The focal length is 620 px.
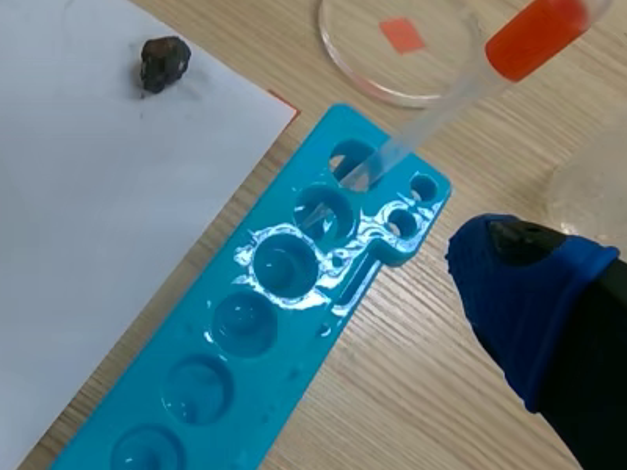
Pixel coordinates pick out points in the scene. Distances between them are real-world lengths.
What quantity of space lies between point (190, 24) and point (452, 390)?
205 mm

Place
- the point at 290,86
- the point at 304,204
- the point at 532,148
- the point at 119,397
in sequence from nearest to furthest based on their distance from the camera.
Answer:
the point at 119,397
the point at 304,204
the point at 290,86
the point at 532,148

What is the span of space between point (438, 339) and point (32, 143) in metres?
0.190

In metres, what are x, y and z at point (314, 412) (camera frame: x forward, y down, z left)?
(0.241, 0.069, 0.000)

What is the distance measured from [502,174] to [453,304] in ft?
0.252

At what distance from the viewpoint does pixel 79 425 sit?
213mm

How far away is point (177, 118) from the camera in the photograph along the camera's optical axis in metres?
0.269

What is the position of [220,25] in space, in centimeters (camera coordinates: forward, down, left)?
(29.4, -10.2, 4.6)

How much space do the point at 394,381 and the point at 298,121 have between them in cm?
12.4

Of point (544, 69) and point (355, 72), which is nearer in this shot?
point (355, 72)

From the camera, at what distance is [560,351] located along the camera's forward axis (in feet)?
0.306

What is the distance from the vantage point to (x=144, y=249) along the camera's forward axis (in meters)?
0.243

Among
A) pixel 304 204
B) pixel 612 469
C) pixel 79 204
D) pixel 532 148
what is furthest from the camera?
pixel 532 148

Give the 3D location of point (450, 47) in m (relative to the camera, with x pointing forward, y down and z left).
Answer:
(0.332, -0.100, -0.073)

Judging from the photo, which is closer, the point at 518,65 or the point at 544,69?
the point at 518,65

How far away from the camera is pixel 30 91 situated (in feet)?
0.829

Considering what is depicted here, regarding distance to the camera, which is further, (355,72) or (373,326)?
(355,72)

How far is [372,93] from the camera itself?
306 millimetres

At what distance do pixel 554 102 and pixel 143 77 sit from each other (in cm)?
21.8

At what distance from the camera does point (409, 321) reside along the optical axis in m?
0.267

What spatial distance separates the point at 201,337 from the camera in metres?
0.169

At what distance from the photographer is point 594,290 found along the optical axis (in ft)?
0.280

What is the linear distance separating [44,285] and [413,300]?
0.152 m
